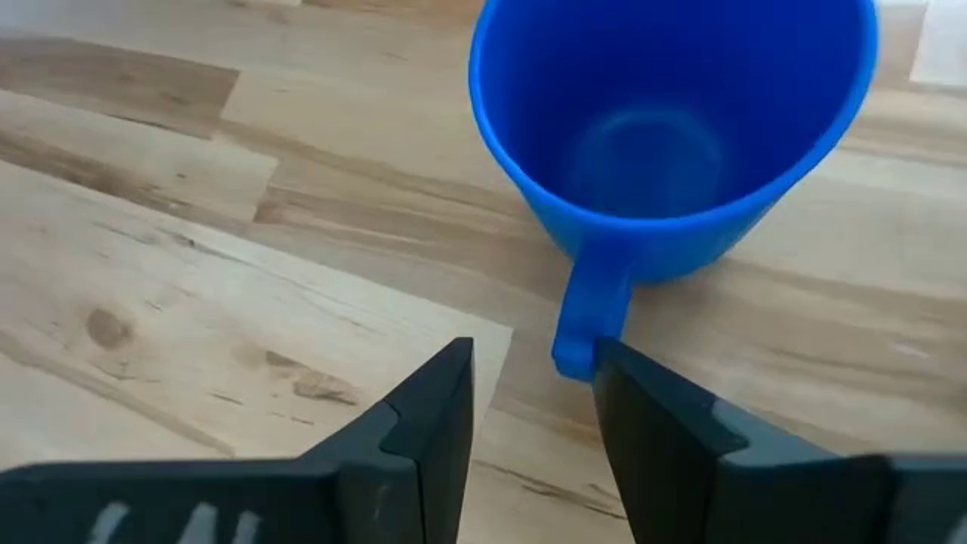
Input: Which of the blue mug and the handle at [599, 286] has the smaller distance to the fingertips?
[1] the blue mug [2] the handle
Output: [2] the handle
